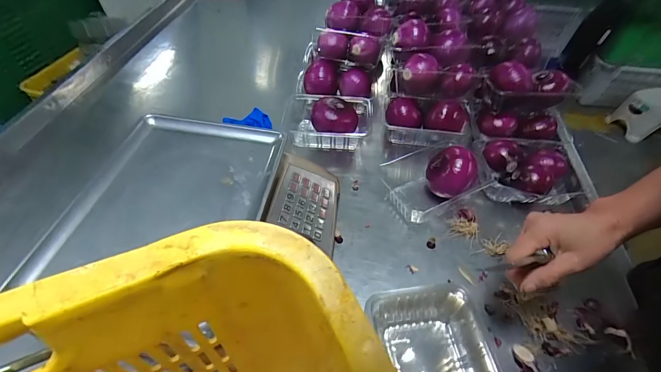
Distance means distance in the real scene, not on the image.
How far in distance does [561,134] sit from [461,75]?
225 mm

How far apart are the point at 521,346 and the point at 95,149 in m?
0.821

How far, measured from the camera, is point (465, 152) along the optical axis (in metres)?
0.572

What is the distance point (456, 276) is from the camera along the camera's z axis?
503 millimetres

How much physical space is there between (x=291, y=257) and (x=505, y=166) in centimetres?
53.5

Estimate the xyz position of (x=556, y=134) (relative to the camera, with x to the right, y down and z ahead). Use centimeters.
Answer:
(43.8, -9.9, 65.8)

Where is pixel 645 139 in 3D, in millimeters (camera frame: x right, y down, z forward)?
(1797, -262, 1939)

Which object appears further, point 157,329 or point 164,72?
point 164,72

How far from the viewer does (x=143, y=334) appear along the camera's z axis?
21.6 centimetres

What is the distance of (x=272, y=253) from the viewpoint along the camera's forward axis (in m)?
0.197

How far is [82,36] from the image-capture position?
69.16 inches

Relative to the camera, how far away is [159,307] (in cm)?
20.8

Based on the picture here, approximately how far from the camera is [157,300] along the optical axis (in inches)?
7.97

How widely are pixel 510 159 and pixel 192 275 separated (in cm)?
56.9

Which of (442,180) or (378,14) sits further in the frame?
(378,14)

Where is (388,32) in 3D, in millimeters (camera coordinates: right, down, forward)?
(136, -362, 801)

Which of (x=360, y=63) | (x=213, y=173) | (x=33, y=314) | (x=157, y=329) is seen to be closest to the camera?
(x=33, y=314)

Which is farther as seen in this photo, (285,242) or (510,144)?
(510,144)

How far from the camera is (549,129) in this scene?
0.663 m

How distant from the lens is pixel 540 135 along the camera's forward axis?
2.185 feet

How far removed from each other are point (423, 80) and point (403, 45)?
0.106 metres

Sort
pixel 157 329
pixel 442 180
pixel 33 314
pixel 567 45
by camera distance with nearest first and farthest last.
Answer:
pixel 33 314
pixel 157 329
pixel 442 180
pixel 567 45

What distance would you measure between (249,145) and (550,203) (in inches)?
20.81
